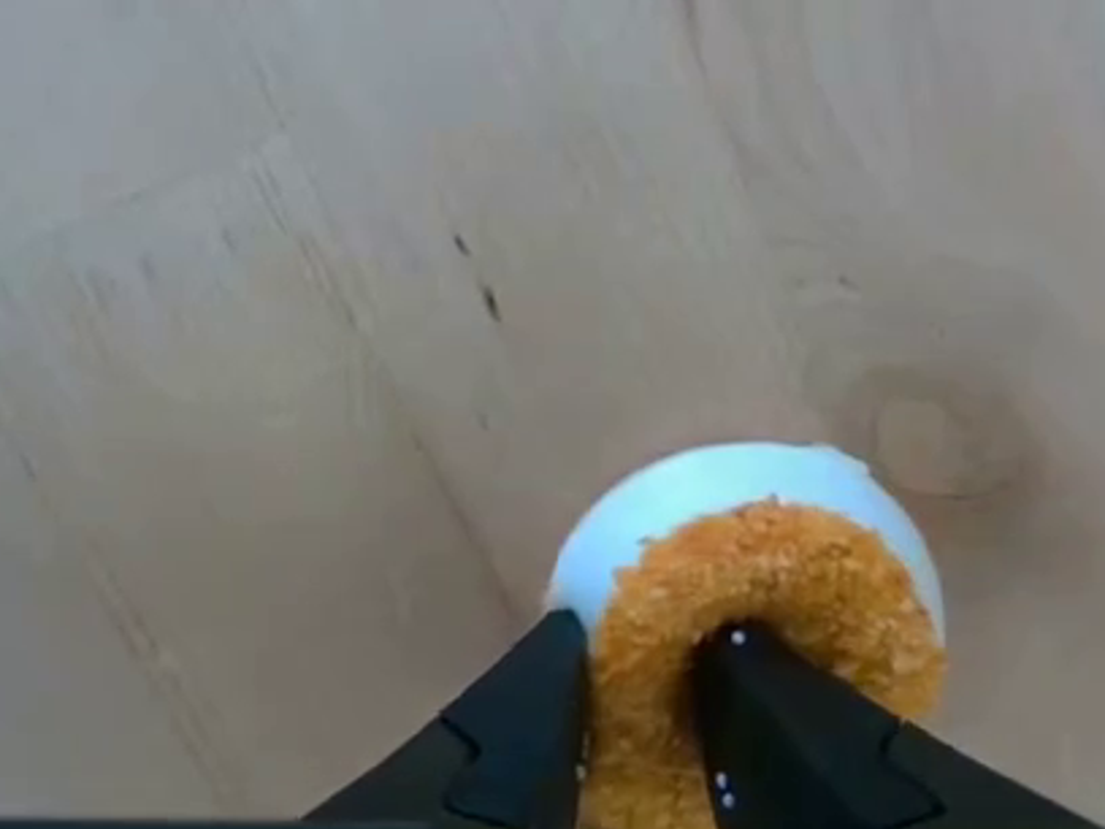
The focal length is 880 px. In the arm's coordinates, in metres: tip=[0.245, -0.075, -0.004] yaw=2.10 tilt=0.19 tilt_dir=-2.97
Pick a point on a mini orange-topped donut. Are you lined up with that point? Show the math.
Mini orange-topped donut: pixel (778, 608)
Going straight down, the gripper lands at: (646, 648)
Error right in the image ≈ 0.011 m
Error up in the image ≈ 0.010 m
Image right, in the arm's axes = (cos(yaw), sin(yaw)) = (cos(2.10), sin(2.10)) = (-0.505, 0.863)
Image up, in the arm's axes = (-sin(yaw), cos(yaw)) = (-0.863, -0.505)
Move = error right × image right + error up × image up = 0.011 × (-0.505, 0.863) + 0.010 × (-0.863, -0.505) = (-0.014, 0.004) m
Target = tip + move = (0.245, -0.075) + (-0.014, 0.004) = (0.231, -0.071) m
Length of the move = √((-0.014)² + 0.004²) = 0.015 m
Lined up (within 0.02 m)? 0.015 < 0.02, so yes
